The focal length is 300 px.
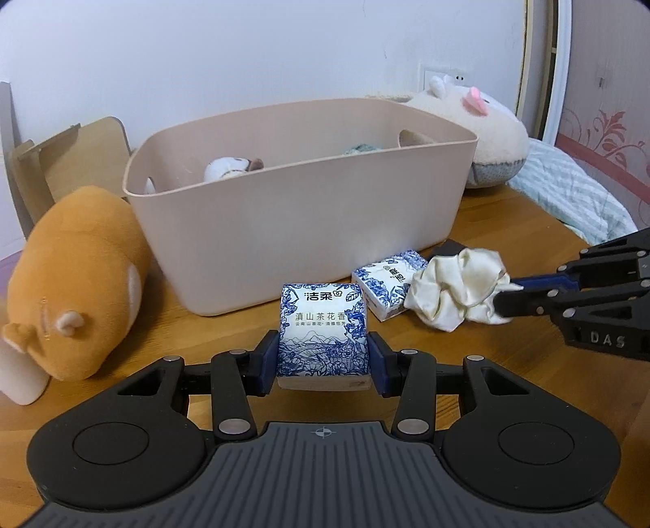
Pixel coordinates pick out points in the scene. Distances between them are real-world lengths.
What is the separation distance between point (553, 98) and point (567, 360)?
77.0 cm

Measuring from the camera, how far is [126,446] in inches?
1.84

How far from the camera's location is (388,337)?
21.6 cm

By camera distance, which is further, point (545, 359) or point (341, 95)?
point (341, 95)

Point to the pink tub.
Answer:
[301, 226]

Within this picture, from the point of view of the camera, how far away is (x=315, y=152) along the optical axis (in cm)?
36.8

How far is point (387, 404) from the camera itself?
17.5 cm

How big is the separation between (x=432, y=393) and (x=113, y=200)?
0.851ft

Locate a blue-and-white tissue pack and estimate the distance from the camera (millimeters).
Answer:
[323, 337], 141 millimeters

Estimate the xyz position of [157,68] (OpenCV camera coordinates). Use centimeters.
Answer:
(-26.4, -31.1, 34.6)

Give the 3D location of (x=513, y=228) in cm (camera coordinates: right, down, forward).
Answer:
(23.9, -4.9, 33.0)

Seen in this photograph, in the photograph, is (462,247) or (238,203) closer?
(238,203)

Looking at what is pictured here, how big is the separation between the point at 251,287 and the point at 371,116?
27.6 centimetres

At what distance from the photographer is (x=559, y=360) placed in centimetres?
18.6

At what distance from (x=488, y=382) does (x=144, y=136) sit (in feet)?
1.77

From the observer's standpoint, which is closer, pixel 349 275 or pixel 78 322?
pixel 78 322

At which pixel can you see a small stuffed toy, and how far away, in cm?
(230, 167), 28.5 cm

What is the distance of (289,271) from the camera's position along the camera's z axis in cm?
21.9

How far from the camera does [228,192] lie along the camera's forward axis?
0.16 m

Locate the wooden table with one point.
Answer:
(467, 349)

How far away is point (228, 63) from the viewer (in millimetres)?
392
